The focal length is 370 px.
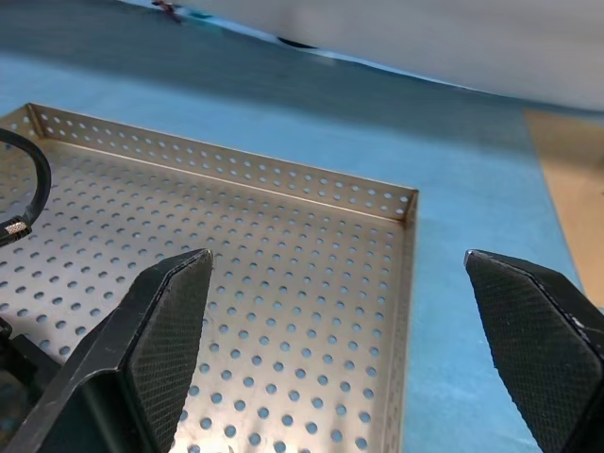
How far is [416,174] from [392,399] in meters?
0.25

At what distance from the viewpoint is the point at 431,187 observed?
0.38 metres

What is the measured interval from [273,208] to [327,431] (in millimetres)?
189

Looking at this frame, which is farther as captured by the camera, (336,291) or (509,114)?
(509,114)

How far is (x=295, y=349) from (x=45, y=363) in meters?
0.14

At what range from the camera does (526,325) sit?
0.250ft

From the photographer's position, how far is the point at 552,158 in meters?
0.44

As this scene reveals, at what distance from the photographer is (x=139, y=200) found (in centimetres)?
33.8

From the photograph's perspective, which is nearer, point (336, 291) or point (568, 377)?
point (568, 377)

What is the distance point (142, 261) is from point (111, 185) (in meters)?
0.10

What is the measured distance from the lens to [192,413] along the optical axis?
0.22m

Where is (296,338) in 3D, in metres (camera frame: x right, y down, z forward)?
(0.000, 0.075, 0.252)

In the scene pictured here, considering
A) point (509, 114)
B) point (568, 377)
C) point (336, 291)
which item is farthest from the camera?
point (509, 114)

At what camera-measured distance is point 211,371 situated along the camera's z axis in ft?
0.77

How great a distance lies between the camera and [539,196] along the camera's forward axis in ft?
1.26

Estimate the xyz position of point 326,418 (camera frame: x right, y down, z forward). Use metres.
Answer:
(0.018, 0.113, 0.219)

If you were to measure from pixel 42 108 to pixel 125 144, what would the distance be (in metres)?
0.09

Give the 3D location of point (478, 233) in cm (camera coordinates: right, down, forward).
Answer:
(16.6, 0.5, 33.5)

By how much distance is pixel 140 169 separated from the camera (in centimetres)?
37.0

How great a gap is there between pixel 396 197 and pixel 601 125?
1.335 ft

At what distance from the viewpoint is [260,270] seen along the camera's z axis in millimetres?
291

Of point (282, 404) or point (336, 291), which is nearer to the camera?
point (282, 404)

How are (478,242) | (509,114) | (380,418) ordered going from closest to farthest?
(380,418) → (478,242) → (509,114)
